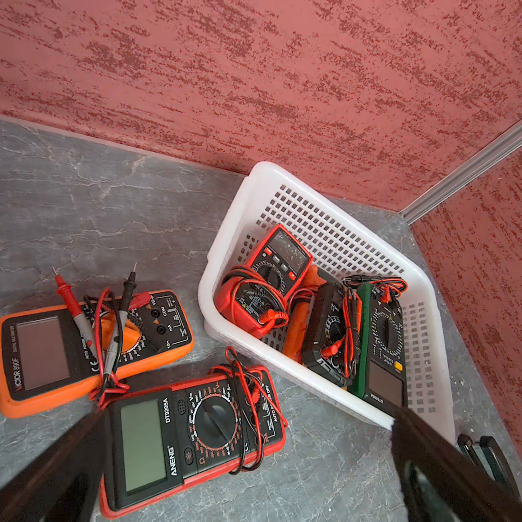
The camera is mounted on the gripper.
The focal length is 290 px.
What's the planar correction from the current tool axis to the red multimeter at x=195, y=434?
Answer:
left 0.05 metres, down 0.18 metres
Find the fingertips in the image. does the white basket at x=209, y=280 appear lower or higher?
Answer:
higher
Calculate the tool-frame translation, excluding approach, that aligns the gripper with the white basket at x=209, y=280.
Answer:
left 0.04 metres, down 0.06 metres
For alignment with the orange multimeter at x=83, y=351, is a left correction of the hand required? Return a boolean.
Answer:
true
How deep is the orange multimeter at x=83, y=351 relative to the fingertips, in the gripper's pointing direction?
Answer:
0.14 metres
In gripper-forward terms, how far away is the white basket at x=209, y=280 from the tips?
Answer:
0.19 metres
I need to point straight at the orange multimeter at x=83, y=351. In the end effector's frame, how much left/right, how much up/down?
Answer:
left 0.15 metres, down 0.10 metres
